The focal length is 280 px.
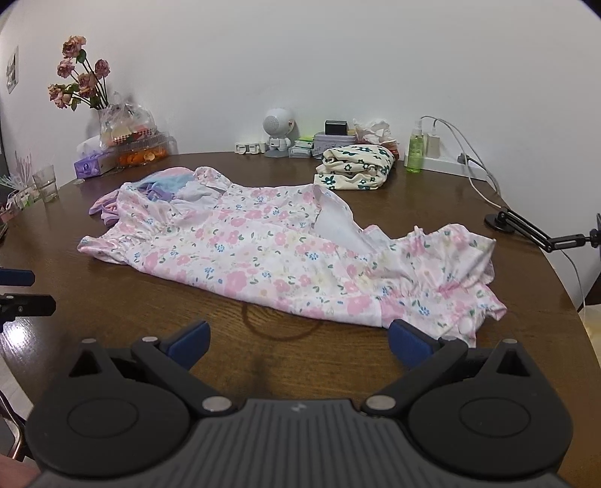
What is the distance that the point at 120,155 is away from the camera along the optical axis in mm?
770

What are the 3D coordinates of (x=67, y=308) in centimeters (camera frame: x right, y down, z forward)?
(-27.6, 6.5, 24.2)

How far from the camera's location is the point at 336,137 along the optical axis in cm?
64.1

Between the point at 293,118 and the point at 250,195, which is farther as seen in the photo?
the point at 293,118

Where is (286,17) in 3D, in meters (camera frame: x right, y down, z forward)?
(-0.038, -0.634, 0.551)

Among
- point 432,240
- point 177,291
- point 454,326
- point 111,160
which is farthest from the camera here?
point 111,160

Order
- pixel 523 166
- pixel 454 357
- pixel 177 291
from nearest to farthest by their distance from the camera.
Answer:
pixel 454 357
pixel 177 291
pixel 523 166

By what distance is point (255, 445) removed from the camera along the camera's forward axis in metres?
0.044

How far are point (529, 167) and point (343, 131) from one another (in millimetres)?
520

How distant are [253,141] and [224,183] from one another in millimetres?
392

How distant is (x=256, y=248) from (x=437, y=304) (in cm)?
20.0

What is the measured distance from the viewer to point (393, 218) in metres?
0.393

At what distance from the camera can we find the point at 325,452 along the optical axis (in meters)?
0.042

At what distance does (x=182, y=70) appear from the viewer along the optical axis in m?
0.711

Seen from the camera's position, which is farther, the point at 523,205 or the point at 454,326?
the point at 523,205

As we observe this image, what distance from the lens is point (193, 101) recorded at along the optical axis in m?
0.766

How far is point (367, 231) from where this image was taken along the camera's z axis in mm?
309

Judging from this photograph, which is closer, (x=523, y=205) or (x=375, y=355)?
(x=375, y=355)

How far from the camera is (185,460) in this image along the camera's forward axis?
3.7 cm

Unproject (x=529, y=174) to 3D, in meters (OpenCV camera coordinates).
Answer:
(0.616, -0.214, 0.546)

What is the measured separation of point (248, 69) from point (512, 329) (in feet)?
2.734

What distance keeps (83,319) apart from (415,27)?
84.2cm

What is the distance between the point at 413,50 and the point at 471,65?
0.152 m
